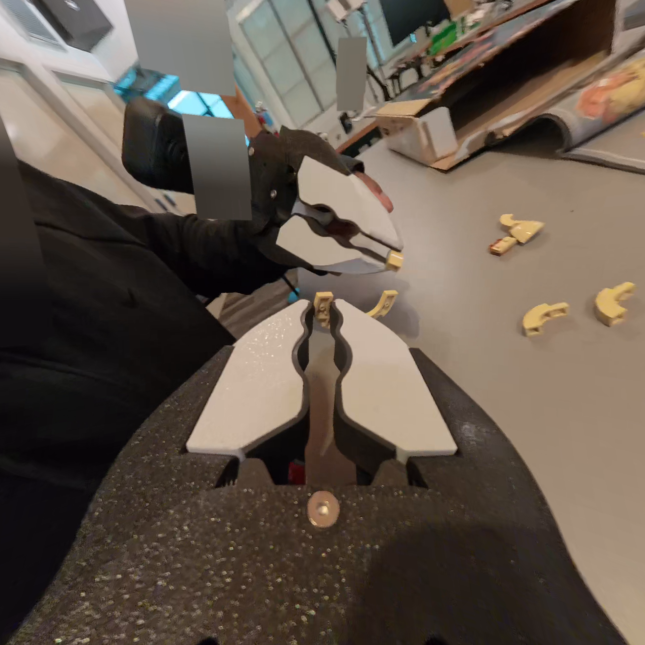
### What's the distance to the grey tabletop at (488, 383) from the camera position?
Roughly 0.158 meters.

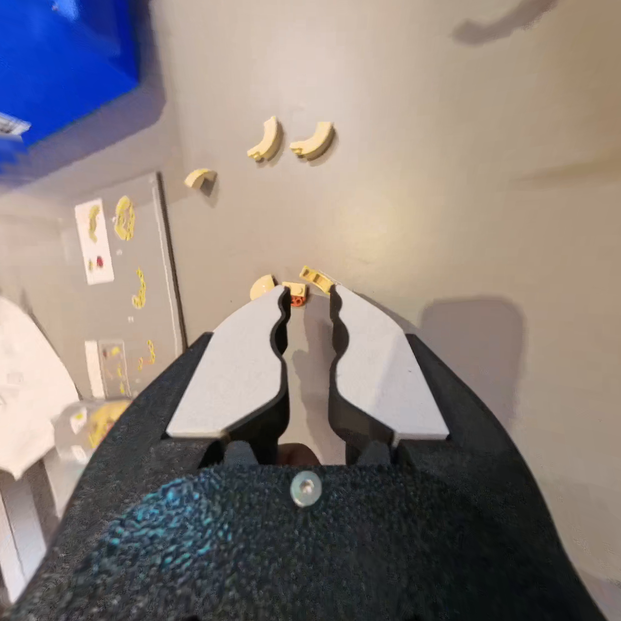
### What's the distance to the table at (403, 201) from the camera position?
Roughly 0.146 meters.

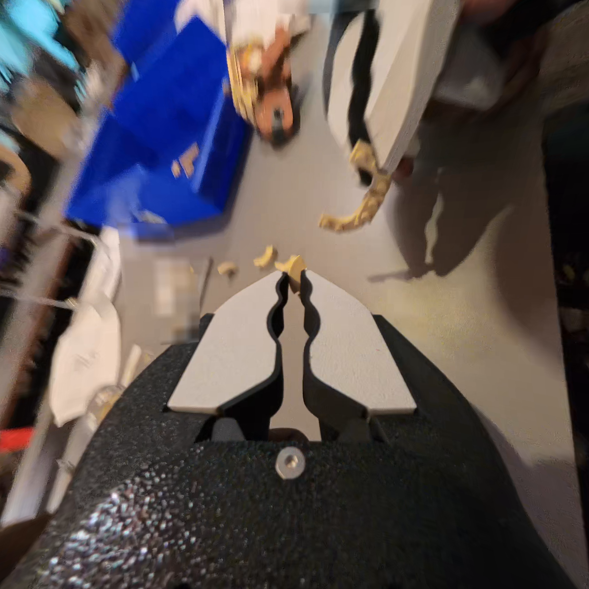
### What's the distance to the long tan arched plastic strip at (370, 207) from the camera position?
Roughly 0.122 meters.

